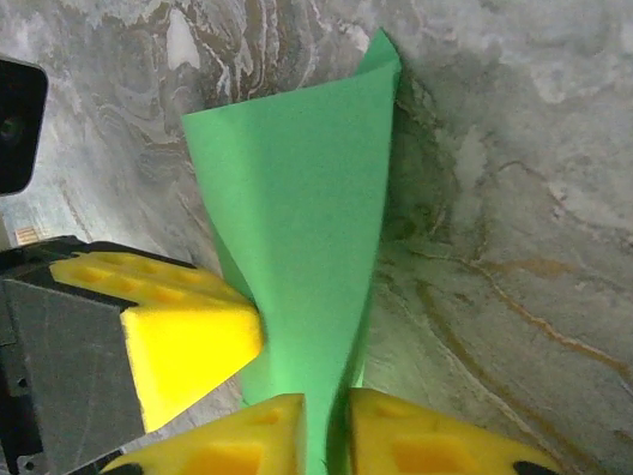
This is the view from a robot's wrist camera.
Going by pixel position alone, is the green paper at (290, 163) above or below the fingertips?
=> In the frame, the green paper at (290, 163) is above the fingertips.
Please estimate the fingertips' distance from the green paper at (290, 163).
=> It's 5.6 centimeters.
